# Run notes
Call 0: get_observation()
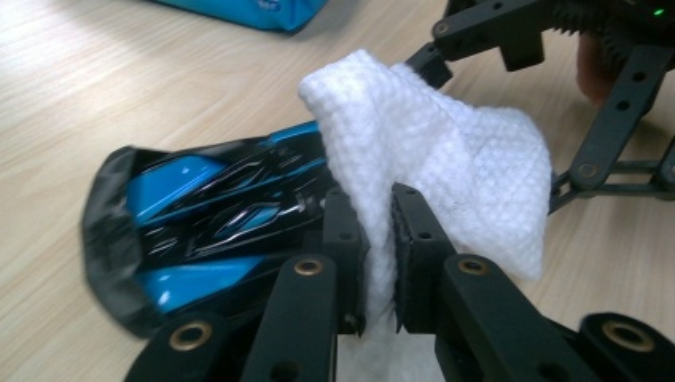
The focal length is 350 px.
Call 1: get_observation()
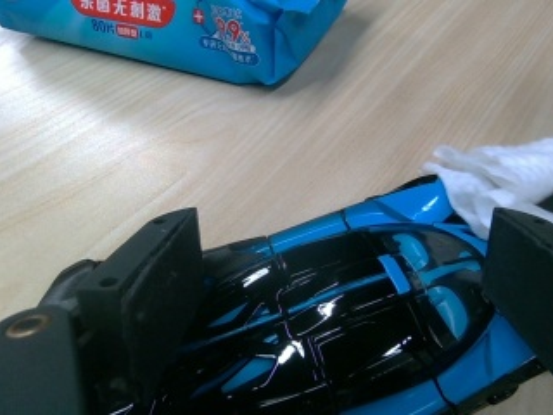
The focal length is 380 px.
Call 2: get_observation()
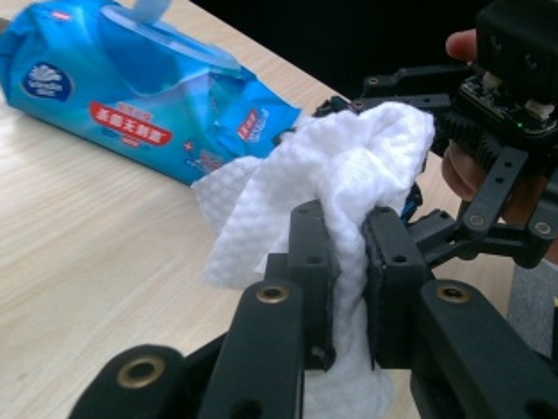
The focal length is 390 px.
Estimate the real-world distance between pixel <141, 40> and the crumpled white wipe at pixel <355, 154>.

217 mm.

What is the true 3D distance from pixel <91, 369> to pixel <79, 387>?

9 mm.

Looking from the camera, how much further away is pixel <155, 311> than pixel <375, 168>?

132 mm.

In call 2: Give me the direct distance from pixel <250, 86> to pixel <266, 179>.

245 mm.

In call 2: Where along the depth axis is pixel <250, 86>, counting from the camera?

336 mm.

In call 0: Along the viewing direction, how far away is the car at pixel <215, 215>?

109 mm.

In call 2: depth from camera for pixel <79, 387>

194 mm.

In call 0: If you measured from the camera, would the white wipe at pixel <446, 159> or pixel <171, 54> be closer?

The white wipe at pixel <446, 159>.

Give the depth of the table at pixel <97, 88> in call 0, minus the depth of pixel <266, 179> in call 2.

65 mm.

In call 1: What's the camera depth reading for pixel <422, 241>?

99 mm.

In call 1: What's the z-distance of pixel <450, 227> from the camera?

97 mm.

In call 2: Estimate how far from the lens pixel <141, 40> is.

261 mm.

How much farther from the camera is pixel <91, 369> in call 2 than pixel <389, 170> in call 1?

41 mm.

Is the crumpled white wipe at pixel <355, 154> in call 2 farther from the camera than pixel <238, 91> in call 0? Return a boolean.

False

